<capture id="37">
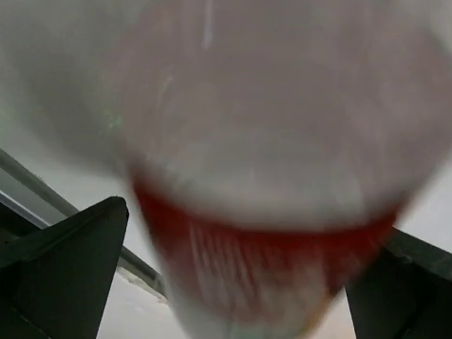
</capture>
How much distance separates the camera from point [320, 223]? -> 142 mm
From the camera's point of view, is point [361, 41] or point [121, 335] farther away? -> point [121, 335]
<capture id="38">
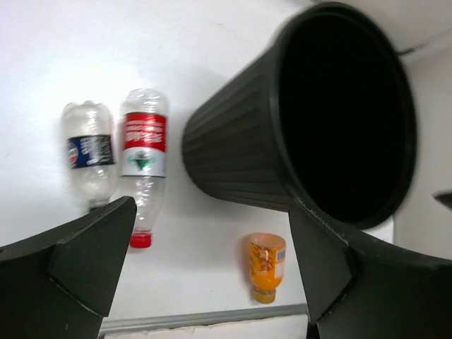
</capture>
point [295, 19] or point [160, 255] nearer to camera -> point [295, 19]
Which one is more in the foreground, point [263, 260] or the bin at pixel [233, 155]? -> the bin at pixel [233, 155]
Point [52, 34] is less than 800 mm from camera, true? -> yep
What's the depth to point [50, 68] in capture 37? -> 116 mm
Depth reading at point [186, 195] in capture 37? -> 144 mm
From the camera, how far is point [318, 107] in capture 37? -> 112 mm
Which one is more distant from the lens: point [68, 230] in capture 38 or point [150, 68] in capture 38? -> point [150, 68] in capture 38
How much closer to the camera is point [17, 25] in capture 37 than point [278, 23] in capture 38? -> 496 mm
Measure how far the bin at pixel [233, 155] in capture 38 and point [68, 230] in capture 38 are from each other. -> 227 mm
